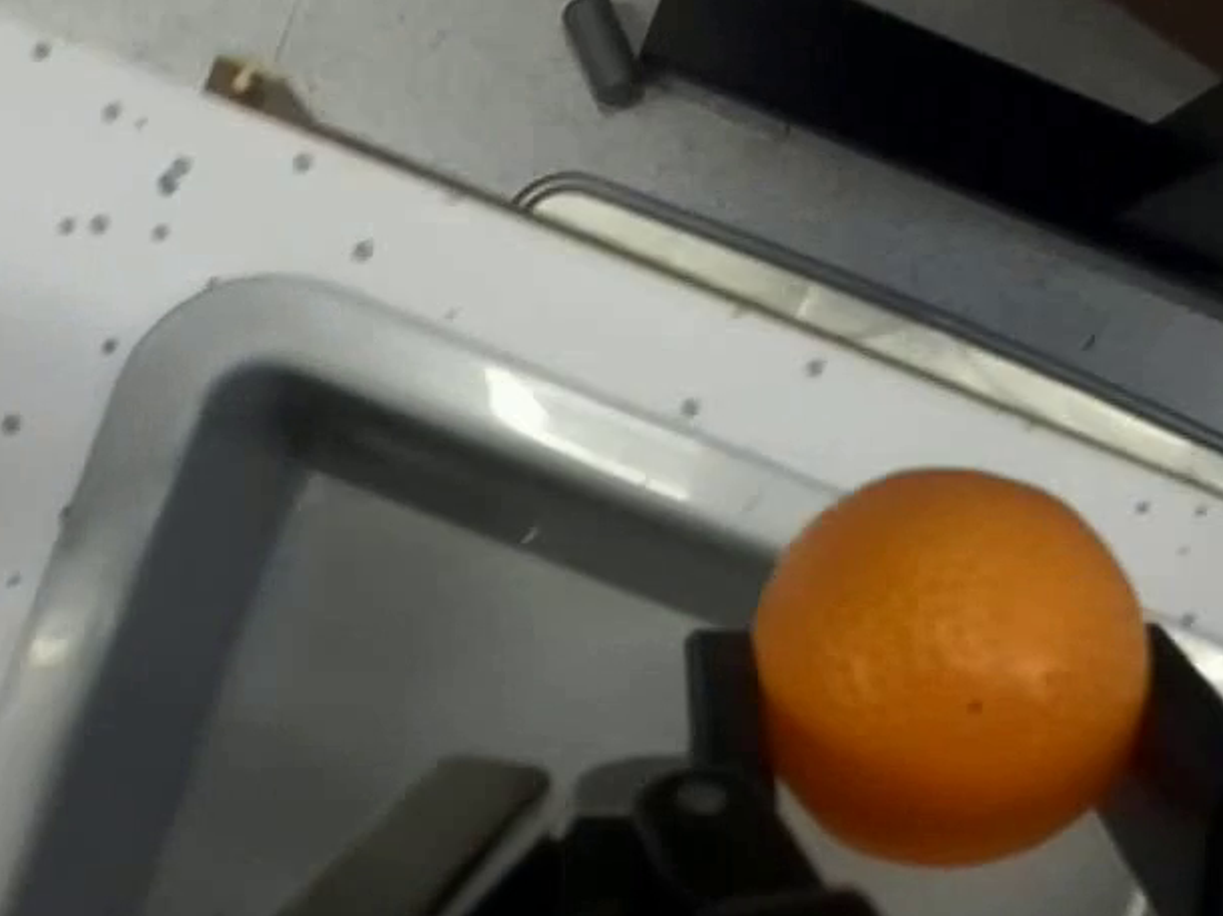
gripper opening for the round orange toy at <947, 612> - 4.0 centimetres
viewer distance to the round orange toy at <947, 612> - 14.8 centimetres
